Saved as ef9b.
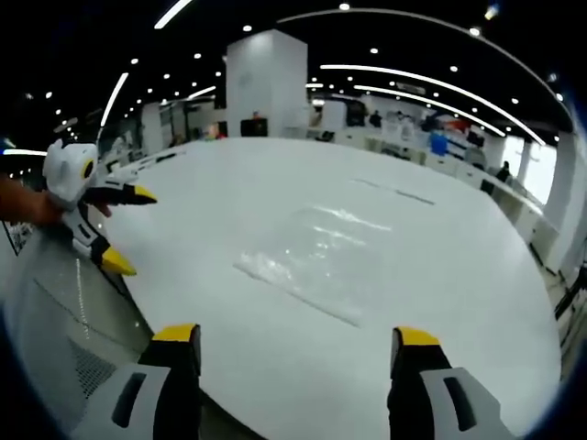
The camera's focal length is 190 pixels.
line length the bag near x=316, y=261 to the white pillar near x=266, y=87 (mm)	2661
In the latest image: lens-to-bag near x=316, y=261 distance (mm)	255
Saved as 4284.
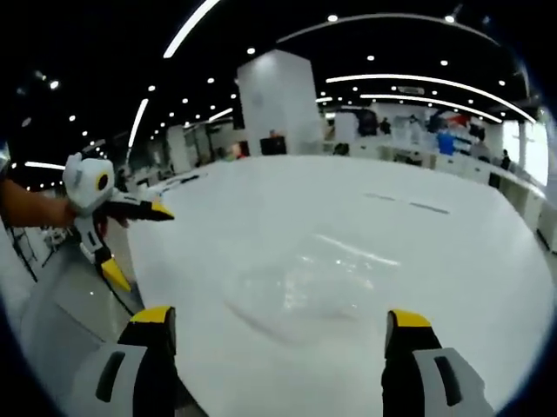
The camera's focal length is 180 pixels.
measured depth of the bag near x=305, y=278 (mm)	248
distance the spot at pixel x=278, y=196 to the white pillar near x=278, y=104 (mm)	2361
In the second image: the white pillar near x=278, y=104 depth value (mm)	2285
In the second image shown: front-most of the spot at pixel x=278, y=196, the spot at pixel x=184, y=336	spot at pixel x=184, y=336
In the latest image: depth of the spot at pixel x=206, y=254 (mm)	322
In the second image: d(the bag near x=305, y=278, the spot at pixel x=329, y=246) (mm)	85
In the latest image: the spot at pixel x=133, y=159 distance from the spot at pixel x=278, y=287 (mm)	5225
